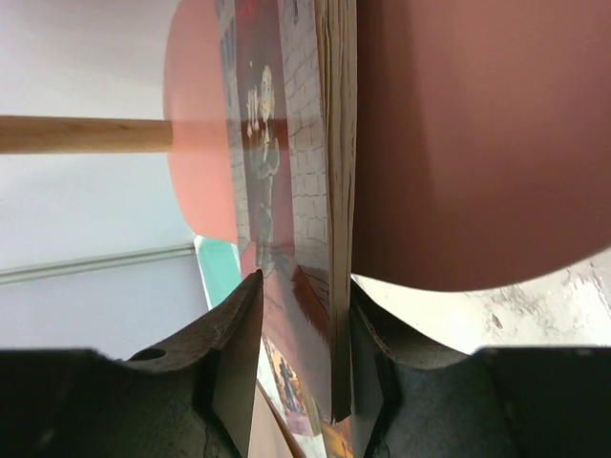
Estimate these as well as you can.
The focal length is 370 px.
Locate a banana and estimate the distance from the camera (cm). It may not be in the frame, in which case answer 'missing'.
missing
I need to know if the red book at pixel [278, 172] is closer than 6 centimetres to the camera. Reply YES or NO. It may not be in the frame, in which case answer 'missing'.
NO
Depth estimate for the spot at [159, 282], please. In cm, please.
Roughly 102.7 centimetres
